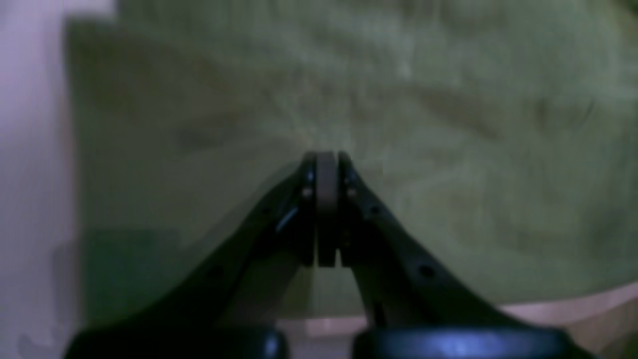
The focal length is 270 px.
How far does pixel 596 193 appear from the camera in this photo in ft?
0.534

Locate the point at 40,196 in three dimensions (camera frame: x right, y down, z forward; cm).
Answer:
(-11.0, 0.6, 10.3)

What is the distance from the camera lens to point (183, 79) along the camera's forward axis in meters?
0.111

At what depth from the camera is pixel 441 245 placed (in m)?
0.142

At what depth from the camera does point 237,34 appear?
114 millimetres

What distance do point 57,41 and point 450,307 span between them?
0.156m

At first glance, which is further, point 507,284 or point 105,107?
point 507,284

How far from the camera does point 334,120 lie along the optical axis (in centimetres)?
12.5

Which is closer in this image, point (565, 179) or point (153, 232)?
point (153, 232)

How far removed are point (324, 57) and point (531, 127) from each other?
0.399 feet

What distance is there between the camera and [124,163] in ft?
0.355

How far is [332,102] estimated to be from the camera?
0.125 m

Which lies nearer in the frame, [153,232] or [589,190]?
[153,232]

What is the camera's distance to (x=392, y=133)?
0.434ft

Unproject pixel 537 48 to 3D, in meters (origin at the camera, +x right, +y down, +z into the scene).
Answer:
(0.118, -0.075, 0.149)

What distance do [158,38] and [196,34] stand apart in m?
0.014

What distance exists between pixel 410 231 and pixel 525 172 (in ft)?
0.251

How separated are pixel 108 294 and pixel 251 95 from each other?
0.102 meters

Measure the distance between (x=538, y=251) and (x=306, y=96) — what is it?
0.514 feet

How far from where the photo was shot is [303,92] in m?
0.121

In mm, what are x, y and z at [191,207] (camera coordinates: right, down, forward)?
(-56, 11, 115)
